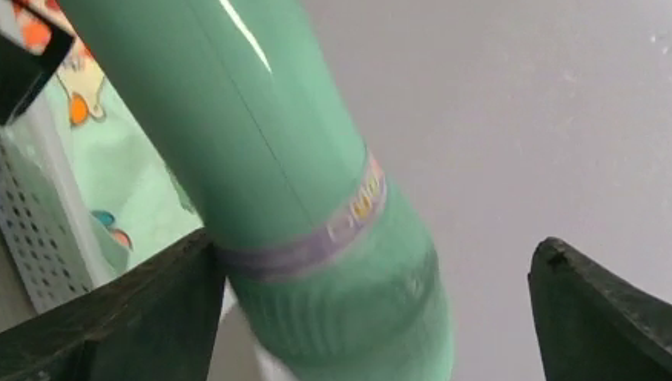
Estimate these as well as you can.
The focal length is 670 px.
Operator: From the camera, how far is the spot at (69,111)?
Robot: 44.5 centimetres.
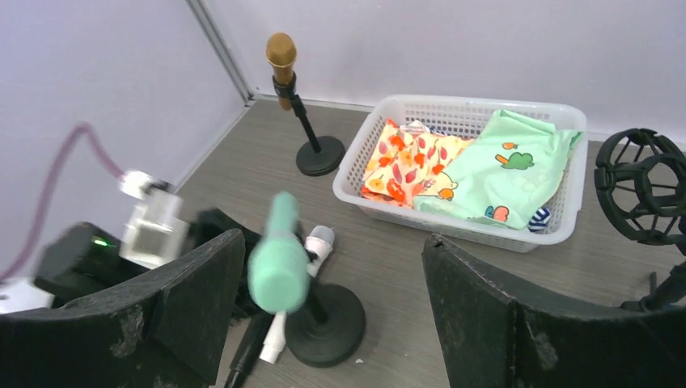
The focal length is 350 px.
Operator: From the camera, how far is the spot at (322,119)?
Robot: 87.2 centimetres.
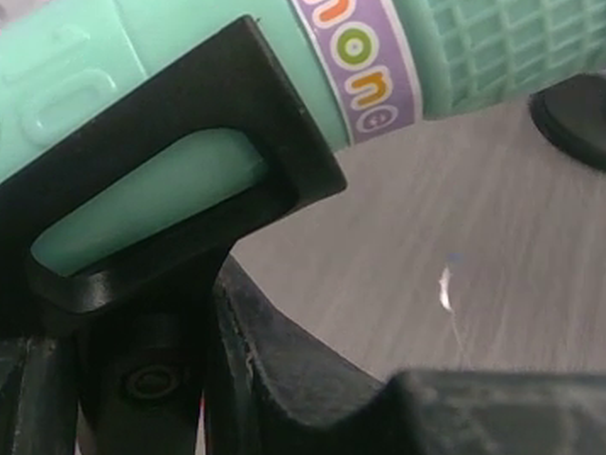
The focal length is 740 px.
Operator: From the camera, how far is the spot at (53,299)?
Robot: 8.2 centimetres.
